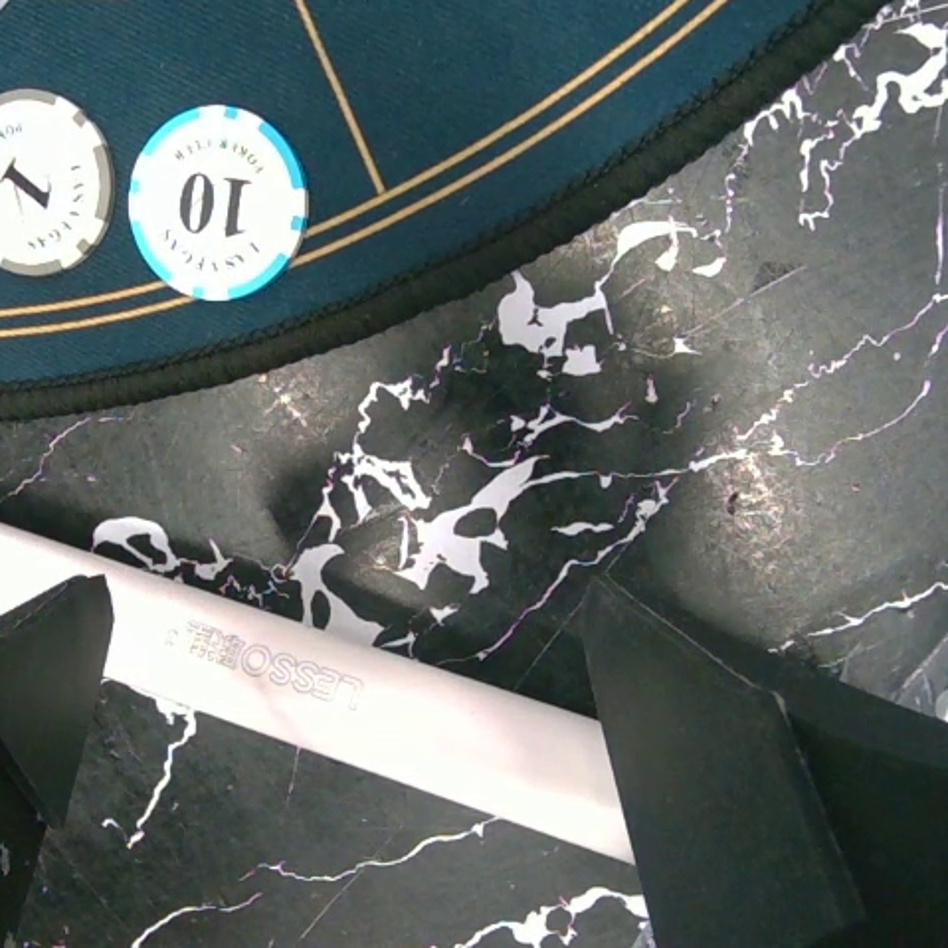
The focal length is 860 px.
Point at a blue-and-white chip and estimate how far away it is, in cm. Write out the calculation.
Pixel: (216, 194)
Edge pixels: (218, 105), (218, 299)
Size in pixels = 299 − 105 = 194 px
Real size ≈ 4.0 cm
Depth = focal length × real size ÷ size in pixels = 860 × 4.0 ÷ 194 = 17.7 cm
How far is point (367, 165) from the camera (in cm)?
17.7
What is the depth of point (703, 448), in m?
0.177
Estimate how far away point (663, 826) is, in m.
0.112
